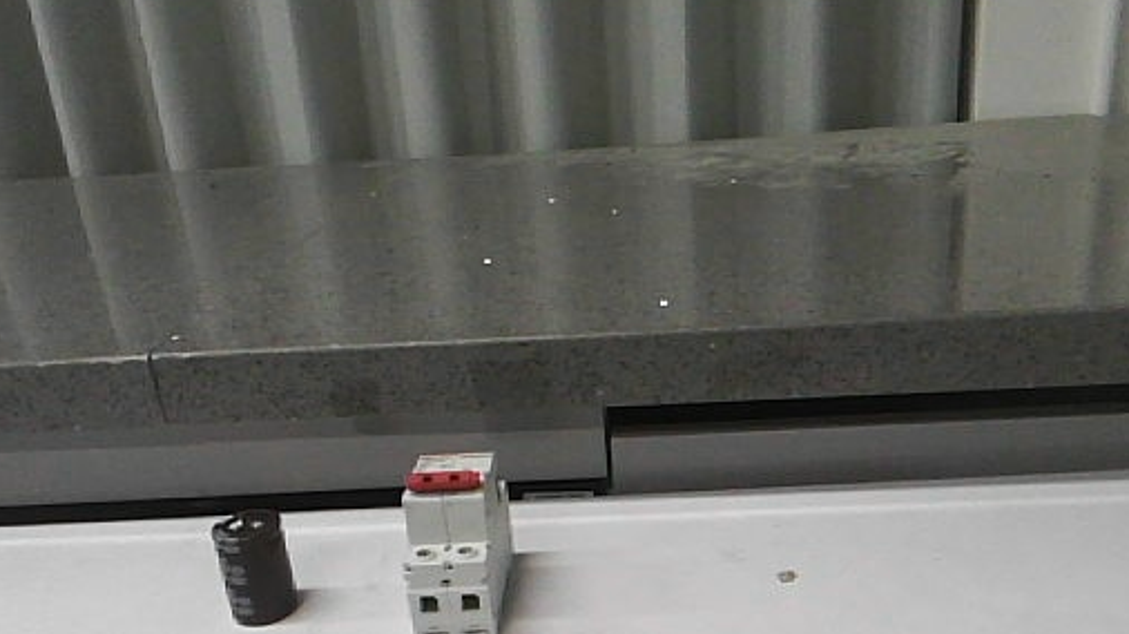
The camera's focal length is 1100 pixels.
**I need the length of the small black cylinder located at column 246, row 539.
A) 5.2 centimeters
B) 2.0 centimeters
C) 8.3 centimeters
D) 3.3 centimeters**
A)

**Distance of the small black cylinder located at column 246, row 539 from the lens?
A) 70.8 centimeters
B) 48.5 centimeters**
B)

